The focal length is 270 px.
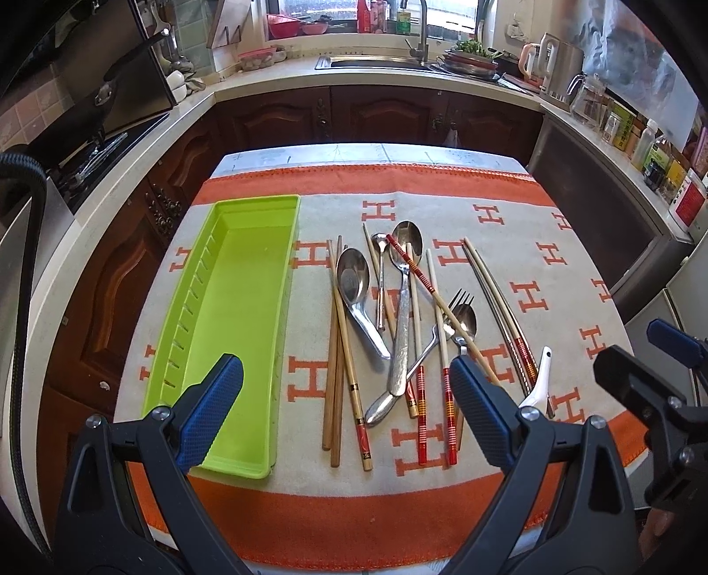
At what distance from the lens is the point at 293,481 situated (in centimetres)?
18.4

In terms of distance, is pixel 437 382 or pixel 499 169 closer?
pixel 437 382

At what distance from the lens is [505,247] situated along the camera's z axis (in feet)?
1.147

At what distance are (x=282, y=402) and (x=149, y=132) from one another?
0.631 meters

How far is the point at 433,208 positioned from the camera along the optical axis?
0.397m

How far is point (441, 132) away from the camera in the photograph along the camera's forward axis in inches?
31.09

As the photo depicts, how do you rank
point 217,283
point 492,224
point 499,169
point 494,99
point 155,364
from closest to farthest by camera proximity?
point 155,364 < point 217,283 < point 492,224 < point 499,169 < point 494,99

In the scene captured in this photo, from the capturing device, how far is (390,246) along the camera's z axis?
1.105 ft

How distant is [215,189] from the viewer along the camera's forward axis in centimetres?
43.6

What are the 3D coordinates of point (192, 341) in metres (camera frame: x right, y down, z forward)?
(-0.171, 0.068, 0.260)

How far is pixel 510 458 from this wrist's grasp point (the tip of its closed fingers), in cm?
9.1

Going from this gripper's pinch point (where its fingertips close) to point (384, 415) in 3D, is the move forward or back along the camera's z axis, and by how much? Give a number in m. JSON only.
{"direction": "forward", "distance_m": 0.090}

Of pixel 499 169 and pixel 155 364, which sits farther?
pixel 499 169

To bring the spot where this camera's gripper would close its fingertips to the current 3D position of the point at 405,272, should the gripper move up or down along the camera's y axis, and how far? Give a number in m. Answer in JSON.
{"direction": "up", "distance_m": 0.043}

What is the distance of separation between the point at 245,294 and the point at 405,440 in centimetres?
22.9

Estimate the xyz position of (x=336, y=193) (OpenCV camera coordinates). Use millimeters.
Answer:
(-18, -134, 415)

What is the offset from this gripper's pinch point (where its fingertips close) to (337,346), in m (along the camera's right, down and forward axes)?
(-0.010, 0.031, 0.131)

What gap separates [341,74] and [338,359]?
775 mm

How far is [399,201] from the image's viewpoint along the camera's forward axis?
40.5 cm

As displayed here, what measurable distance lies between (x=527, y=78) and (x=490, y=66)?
381 millimetres

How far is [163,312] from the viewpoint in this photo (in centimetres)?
28.2

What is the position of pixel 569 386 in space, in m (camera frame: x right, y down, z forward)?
(0.251, 0.122, 0.213)

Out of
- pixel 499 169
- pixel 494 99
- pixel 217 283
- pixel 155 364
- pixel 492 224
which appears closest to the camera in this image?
pixel 155 364

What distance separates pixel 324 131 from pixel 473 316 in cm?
75.2

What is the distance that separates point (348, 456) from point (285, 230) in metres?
0.285

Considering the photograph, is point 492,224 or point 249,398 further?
point 492,224

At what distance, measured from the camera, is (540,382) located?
22.0 cm
